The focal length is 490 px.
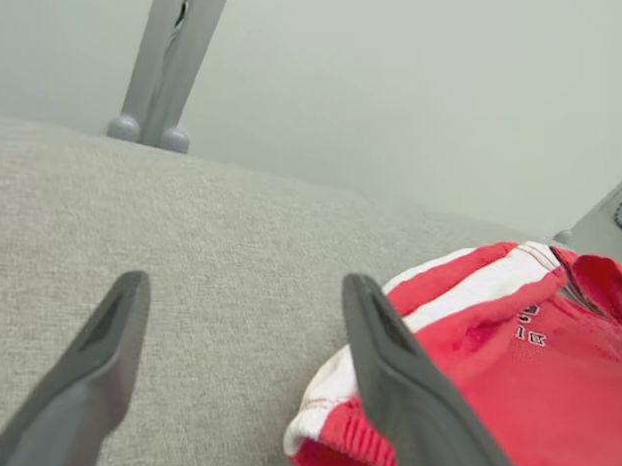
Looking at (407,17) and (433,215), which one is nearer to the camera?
(433,215)

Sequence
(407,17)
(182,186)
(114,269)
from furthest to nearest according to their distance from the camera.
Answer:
(407,17) > (182,186) > (114,269)

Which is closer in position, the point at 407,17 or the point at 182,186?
the point at 182,186

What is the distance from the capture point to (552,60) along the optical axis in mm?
819

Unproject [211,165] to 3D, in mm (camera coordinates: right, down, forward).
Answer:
(-76, -52, 367)

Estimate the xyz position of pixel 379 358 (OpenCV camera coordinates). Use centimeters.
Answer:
(1.2, 2.3, 8.9)

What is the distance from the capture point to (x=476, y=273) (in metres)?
0.337

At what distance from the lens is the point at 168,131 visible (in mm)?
644

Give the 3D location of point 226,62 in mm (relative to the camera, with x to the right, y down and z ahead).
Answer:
(-107, -216, 612)

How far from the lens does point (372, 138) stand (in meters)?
0.788

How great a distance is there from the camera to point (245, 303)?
245 mm

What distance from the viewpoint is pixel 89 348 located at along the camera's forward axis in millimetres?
76

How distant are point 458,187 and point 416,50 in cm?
31.7

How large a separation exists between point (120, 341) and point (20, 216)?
173mm

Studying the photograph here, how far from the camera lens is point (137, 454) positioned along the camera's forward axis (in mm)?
158

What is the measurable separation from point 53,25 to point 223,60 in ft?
0.663

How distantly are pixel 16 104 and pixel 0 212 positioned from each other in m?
0.412

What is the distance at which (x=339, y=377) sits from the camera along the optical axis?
0.177 meters

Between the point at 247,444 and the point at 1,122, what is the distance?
9.71 inches

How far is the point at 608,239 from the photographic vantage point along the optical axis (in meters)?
2.443

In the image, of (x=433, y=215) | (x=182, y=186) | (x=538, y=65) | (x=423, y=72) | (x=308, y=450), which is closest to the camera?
(x=308, y=450)

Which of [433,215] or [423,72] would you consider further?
[423,72]

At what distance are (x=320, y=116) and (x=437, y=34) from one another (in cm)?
18.6
